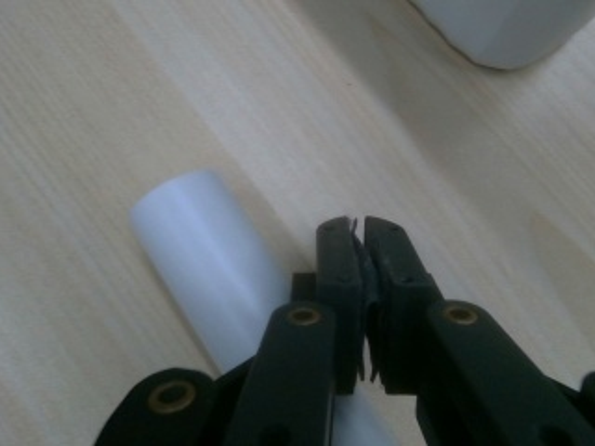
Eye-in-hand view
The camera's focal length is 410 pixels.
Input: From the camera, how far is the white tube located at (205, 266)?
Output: 10.7 cm
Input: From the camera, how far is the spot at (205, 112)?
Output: 12.8 cm
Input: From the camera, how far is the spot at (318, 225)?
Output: 12.0 cm
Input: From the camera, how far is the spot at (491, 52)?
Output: 12.9 cm
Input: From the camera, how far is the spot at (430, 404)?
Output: 6.8 cm
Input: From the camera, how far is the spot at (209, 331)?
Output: 10.7 cm
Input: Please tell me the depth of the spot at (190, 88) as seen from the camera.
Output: 12.9 cm
